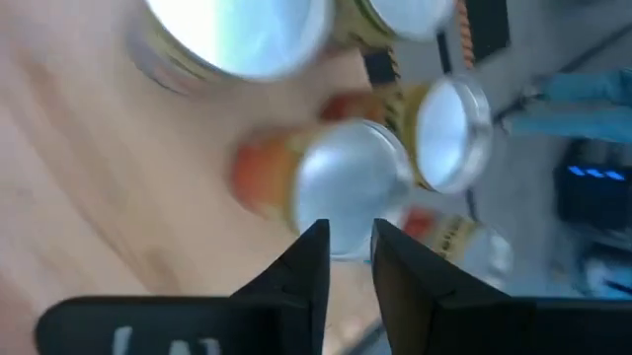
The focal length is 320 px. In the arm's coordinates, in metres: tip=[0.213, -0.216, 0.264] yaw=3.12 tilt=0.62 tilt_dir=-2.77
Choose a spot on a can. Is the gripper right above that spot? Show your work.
Can: at (328, 172)
Where the gripper would land: (280, 205)
Offset right in the picture ≈ 0.015 m
Offset up in the picture ≈ 0.017 m
Picture right, in the arm's axes = (cos(yaw), sin(yaw)) = (cos(3.12), sin(3.12)) = (-1.000, 0.022)
Picture up, in the arm's axes = (-sin(yaw), cos(yaw)) = (-0.022, -1.000)
Move = offset right × picture right + offset up × picture up = 0.015 × (-1.000, 0.022) + 0.017 × (-0.022, -1.000) = (-0.015, -0.017) m
Goal = tip + move = (0.213, -0.216) + (-0.015, -0.017) = (0.198, -0.233) m
Distance to move = √((-0.015)² + (-0.017)²) = 0.023 m
Lined up (within 0.02 m)? 0.023 ≥ 0.02, so no
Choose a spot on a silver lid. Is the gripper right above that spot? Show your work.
Silver lid: at (354, 185)
Where the gripper would land: (280, 205)
Offset right in the picture ≈ 0.028 m
Offset up in the picture ≈ 0.011 m
Picture right, in the arm's axes = (cos(yaw), sin(yaw)) = (cos(3.12), sin(3.12)) = (-1.000, 0.022)
Picture up, in the arm's axes = (-sin(yaw), cos(yaw)) = (-0.022, -1.000)
Move = offset right × picture right + offset up × picture up = 0.028 × (-1.000, 0.022) + 0.011 × (-0.022, -1.000) = (-0.028, -0.010) m
Goal = tip + move = (0.213, -0.216) + (-0.028, -0.010) = (0.185, -0.226) m
Distance to move = √((-0.028)² + (-0.010)²) = 0.030 m
Lined up (within 0.02 m)? 0.030 ≥ 0.02, so no
